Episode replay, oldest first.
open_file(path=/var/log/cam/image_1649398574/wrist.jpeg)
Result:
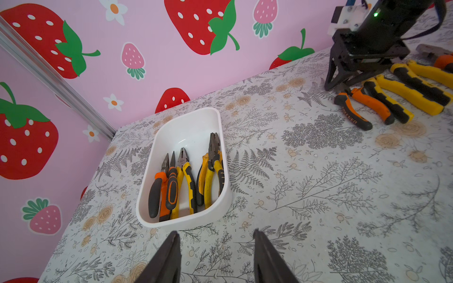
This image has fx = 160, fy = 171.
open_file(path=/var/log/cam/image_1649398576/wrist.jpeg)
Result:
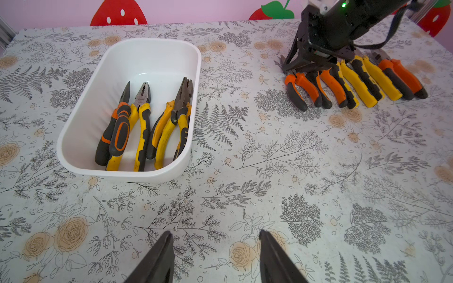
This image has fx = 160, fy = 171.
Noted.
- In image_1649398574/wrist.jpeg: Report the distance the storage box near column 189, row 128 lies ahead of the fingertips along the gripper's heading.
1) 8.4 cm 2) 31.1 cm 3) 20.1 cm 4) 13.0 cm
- 2
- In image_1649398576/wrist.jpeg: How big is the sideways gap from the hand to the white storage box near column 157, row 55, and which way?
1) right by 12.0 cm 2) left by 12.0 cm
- 2
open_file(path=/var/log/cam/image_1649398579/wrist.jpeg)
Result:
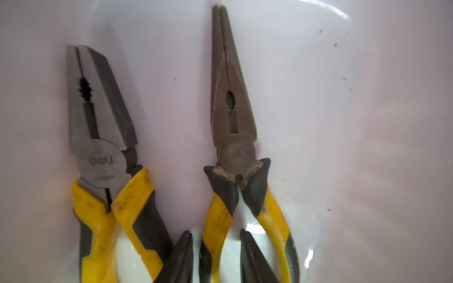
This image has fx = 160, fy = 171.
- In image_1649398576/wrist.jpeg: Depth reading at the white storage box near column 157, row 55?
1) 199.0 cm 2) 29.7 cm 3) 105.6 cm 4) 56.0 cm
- 2
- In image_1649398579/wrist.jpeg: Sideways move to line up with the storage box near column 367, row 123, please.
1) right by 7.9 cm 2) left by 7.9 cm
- 1
